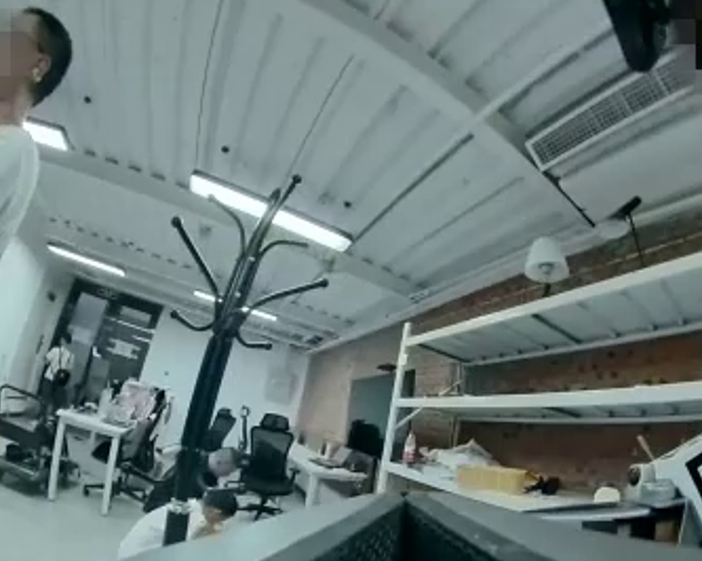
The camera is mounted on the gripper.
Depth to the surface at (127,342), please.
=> 5.09 meters
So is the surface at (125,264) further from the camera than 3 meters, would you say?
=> yes
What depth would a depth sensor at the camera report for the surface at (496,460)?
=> 1.73 meters
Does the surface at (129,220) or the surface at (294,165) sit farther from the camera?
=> the surface at (129,220)
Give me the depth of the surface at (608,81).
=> 1.20 meters
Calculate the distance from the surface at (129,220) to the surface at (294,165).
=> 2.55 meters
